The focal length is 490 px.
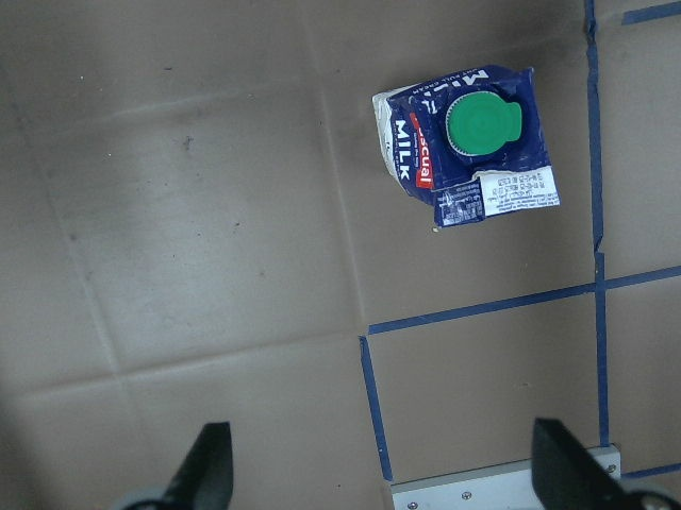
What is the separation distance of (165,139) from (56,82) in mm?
97

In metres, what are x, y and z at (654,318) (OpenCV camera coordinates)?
(0.315, 0.062, 0.495)

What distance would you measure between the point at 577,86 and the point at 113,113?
39.9 centimetres

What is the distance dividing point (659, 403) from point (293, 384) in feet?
1.284

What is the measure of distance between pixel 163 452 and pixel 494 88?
0.482 metres

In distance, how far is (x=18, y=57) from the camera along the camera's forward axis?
0.404 metres

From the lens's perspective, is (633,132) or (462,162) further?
(633,132)

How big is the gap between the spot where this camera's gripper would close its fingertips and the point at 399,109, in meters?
0.204

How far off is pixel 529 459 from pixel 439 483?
103 mm

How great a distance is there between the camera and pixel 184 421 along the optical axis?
514 mm

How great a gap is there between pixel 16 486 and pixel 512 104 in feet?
2.022

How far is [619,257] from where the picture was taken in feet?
1.557

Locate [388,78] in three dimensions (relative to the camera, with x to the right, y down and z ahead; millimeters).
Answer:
(40, -152, 419)

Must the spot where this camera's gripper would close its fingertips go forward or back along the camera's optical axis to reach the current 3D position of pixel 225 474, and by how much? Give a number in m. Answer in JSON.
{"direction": "back", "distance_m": 0.021}

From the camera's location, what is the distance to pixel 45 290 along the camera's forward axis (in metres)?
0.465

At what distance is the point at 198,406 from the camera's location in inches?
20.05

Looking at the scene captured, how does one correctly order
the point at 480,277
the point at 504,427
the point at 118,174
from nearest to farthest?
the point at 118,174 → the point at 480,277 → the point at 504,427

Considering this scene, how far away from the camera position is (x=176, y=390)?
503 millimetres

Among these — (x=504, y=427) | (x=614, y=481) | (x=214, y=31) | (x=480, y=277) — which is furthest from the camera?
(x=504, y=427)

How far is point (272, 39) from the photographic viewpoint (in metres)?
0.407

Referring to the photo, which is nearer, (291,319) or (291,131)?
(291,131)

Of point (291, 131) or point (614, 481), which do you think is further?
point (291, 131)

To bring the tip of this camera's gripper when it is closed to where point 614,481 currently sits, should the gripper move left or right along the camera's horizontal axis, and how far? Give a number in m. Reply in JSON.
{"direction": "right", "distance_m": 0.050}

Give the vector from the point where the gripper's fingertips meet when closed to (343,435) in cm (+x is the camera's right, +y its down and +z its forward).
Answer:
(-1.1, 13.3, 36.6)

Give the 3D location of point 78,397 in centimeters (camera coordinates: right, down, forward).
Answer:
(-26.8, 14.4, 50.1)

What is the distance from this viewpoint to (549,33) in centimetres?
41.3

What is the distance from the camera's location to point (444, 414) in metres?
0.522
